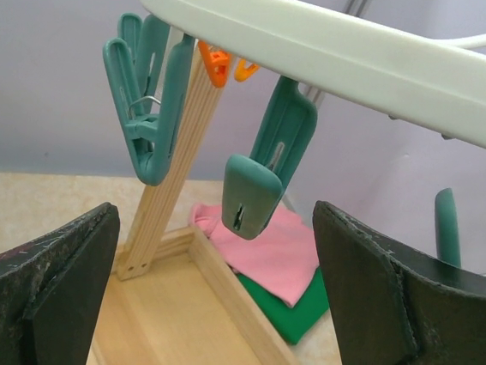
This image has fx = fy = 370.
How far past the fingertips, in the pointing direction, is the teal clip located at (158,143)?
2.3 cm.
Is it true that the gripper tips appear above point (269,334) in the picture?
Yes.
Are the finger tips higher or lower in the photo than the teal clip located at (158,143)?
Lower.
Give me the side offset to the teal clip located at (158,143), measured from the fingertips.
2.3 cm to the left.
